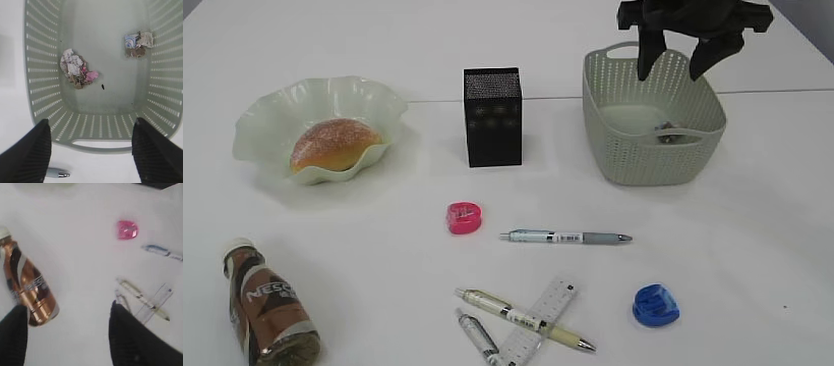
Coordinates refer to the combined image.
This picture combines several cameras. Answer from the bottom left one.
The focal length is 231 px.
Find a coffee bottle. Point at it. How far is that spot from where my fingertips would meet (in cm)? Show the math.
Where the fingertips would meet: pixel (69, 320), depth ~ 12.0 cm
Coffee bottle: pixel (24, 284), depth ~ 34.1 cm
Ahead = object depth - fingertip depth = 34.1 - 12.0 = 22.1 cm
Right of the fingertips ~ -6.1 cm
Down from the fingertips ~ 0.5 cm
Distance = sqrt(ahead**2 + right**2 + down**2) = sqrt(22.1**2 + (-6.1)**2 + 0.5**2) = 22.9 cm
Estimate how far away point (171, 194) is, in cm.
48.3
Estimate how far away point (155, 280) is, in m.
0.471
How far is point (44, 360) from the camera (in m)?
0.408
